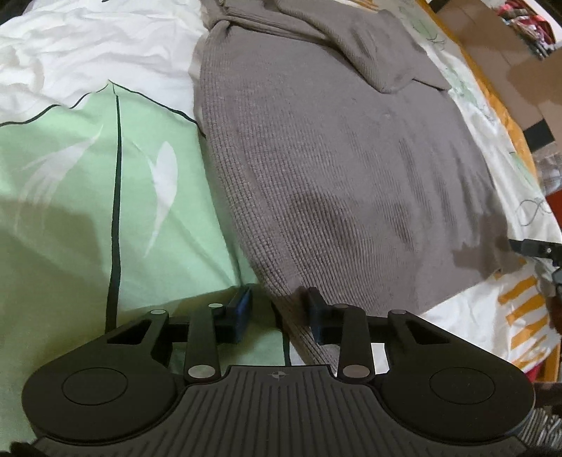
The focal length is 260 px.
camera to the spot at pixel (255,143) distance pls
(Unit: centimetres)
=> 17.4 centimetres.
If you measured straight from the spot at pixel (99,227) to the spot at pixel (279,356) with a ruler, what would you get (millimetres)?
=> 131 millimetres.
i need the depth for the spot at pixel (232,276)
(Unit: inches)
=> 6.1 inches.
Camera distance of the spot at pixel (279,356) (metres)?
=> 0.142 metres.
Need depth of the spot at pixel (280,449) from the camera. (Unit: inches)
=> 1.5 inches.
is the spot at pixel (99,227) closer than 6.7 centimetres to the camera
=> No.
